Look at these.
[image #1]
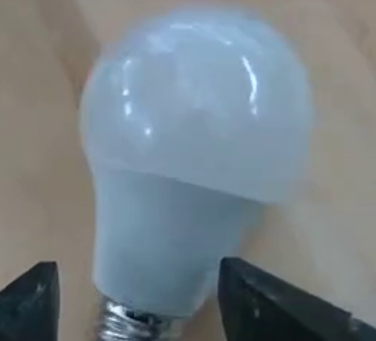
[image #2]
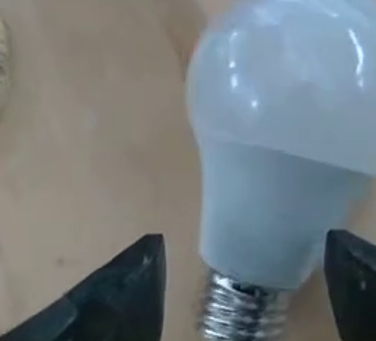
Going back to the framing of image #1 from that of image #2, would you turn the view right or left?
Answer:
Right
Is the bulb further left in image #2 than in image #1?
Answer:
No
